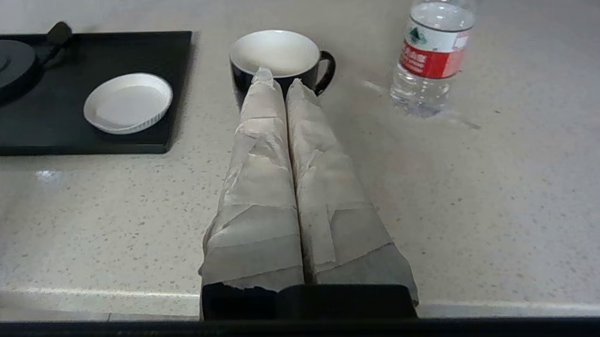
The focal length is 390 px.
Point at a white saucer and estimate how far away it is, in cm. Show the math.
Position in the image: (127, 104)
Edge pixels: (85, 118), (171, 89)
Size in pixels = √((171 - 85)² + (118 - 89)²) = 91 px
Physical size ≈ 10.4 cm
Depth = focal length × physical size / size in pixels = 390 × 10.4 / 91 = 44.6 cm
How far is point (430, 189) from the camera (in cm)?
37.7
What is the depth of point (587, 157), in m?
0.40
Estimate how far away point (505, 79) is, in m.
0.50
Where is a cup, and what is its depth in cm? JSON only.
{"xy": [282, 50], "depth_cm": 44.5}
